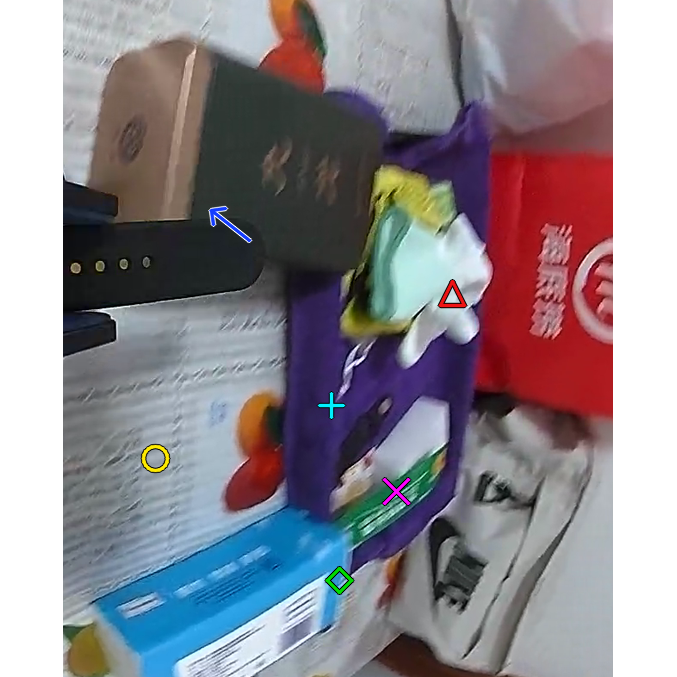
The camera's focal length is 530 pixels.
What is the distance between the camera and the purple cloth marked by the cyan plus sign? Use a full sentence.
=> The purple cloth marked by the cyan plus sign has a depth from the camera of 0.312 m.
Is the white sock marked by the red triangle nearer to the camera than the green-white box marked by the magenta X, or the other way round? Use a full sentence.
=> Out of the green-white box marked by the magenta X and the white sock marked by the red triangle, closest to the camera is the white sock.
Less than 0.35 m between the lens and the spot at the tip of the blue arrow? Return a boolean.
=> true
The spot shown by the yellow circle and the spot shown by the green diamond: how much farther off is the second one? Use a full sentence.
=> Depth-wise, the spot shown by the green diamond exceeds the spot shown by the yellow circle by 0.067 m.
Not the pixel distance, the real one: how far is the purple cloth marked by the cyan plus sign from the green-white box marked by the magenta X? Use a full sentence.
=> The vector from the purple cloth marked by the cyan plus sign to the green-white box marked by the magenta X has a length of 0.136 m.
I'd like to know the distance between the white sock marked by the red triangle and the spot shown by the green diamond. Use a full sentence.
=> In the real scene, the white sock marked by the red triangle and the spot shown by the green diamond are separated by 0.203 m, point to point.
